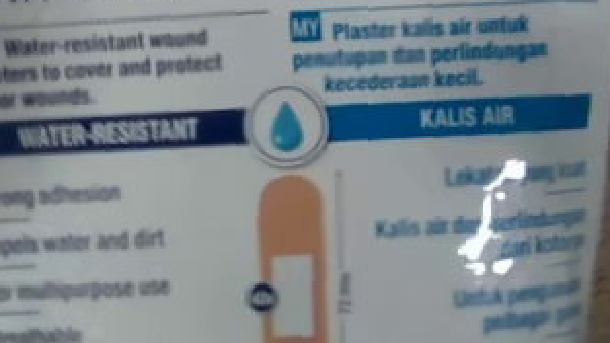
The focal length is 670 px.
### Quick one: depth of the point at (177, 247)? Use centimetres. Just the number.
6.7

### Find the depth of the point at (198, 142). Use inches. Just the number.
2.6

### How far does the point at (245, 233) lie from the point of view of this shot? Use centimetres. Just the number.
6.8

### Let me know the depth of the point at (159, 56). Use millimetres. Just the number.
64

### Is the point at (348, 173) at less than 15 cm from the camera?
Yes

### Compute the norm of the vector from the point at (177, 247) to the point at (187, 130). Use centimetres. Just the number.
1.2

